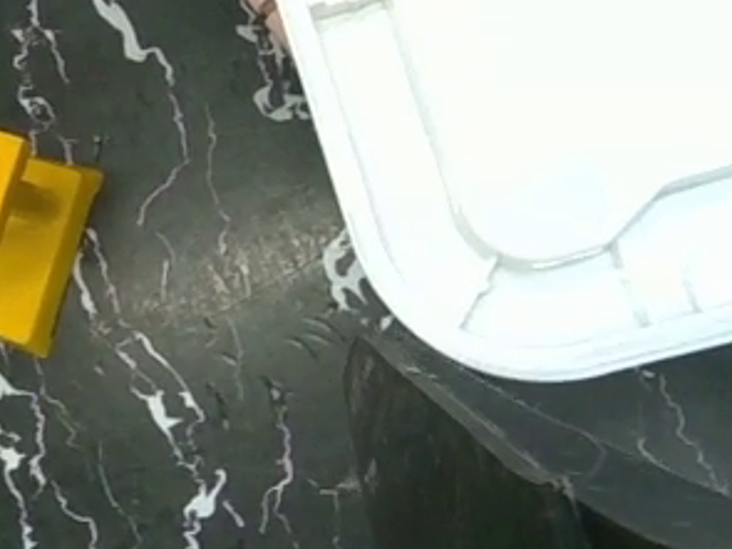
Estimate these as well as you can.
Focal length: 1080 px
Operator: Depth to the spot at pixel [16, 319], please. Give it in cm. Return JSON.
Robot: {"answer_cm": 41.4}
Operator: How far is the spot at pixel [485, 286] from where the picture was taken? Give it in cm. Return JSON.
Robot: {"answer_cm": 19.9}
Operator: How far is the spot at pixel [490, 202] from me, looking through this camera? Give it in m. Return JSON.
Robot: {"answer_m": 0.204}
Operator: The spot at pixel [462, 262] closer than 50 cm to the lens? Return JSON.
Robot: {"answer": true}
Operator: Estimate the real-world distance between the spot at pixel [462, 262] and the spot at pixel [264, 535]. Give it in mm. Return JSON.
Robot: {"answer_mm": 252}
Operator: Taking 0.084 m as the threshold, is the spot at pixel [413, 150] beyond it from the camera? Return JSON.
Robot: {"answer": true}
